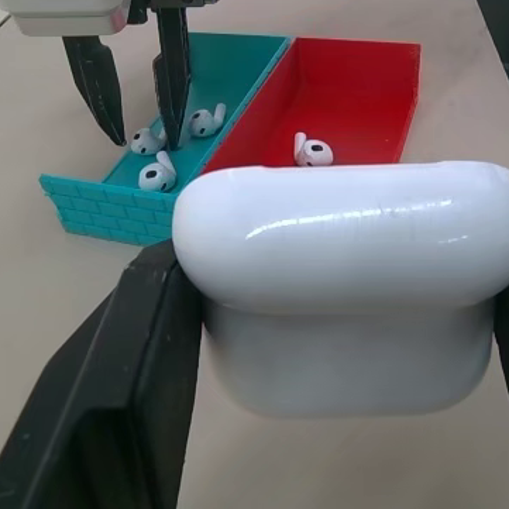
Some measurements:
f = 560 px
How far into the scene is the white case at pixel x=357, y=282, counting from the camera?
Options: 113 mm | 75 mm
75 mm
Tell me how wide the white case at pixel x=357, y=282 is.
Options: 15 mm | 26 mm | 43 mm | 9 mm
43 mm
